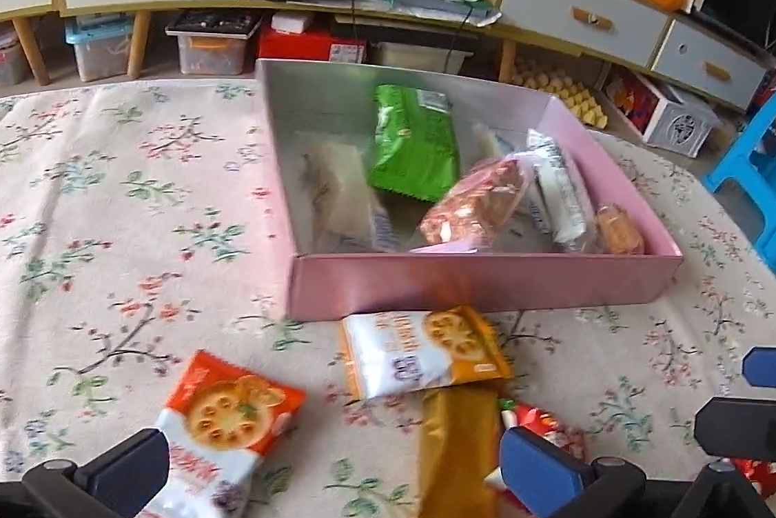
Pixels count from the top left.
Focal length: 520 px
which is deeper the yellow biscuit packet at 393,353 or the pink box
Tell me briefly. The pink box is more distant.
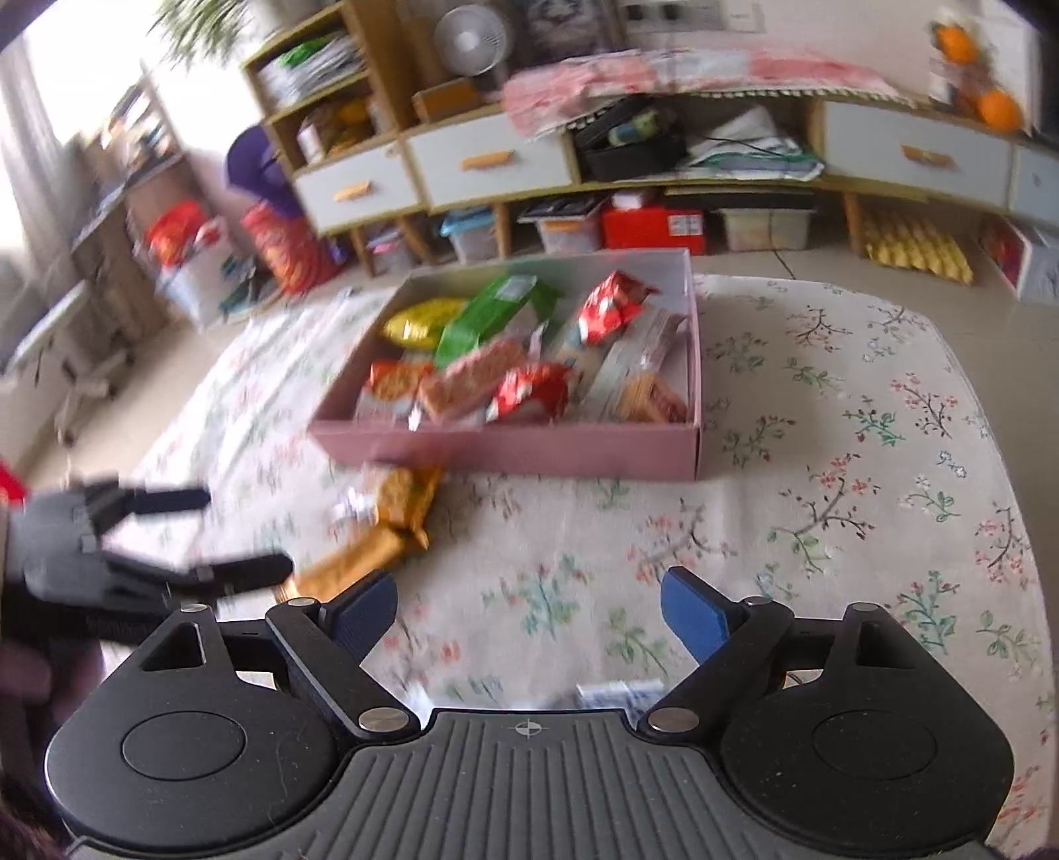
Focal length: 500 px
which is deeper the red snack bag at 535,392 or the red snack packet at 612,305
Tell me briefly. The red snack packet is more distant.
